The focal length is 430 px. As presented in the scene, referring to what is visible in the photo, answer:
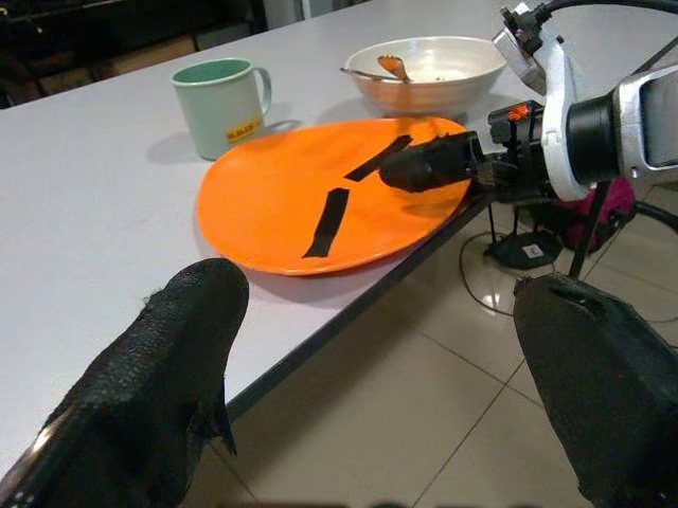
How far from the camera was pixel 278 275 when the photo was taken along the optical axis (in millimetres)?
281

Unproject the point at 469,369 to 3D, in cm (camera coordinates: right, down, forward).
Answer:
(27.7, 25.3, 93.2)

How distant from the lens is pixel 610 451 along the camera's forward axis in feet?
0.218

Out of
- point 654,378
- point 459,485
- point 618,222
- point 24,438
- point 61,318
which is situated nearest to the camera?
point 654,378

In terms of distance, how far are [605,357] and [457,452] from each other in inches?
33.49

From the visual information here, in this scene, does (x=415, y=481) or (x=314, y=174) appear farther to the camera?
(x=415, y=481)

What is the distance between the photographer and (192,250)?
1.022 feet

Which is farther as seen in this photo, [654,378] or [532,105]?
[532,105]

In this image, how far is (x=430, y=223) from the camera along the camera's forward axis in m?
0.298

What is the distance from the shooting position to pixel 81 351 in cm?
25.1

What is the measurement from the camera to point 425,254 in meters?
0.298

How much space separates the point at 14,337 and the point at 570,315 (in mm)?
314

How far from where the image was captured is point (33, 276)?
0.312 m

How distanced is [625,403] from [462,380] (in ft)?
2.997

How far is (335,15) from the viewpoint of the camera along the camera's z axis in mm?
900

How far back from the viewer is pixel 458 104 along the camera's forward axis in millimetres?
404

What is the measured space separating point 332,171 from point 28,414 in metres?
0.270

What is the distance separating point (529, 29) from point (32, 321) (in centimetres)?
35.9

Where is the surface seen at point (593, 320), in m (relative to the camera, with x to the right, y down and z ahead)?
(0.043, 0.011, 0.072)

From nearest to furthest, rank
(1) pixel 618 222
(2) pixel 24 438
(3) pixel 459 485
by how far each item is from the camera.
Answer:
(2) pixel 24 438
(3) pixel 459 485
(1) pixel 618 222

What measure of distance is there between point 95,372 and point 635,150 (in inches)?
9.77

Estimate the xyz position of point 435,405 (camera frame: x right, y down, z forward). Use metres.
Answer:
(0.193, 0.314, 0.883)

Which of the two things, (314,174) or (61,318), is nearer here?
(61,318)
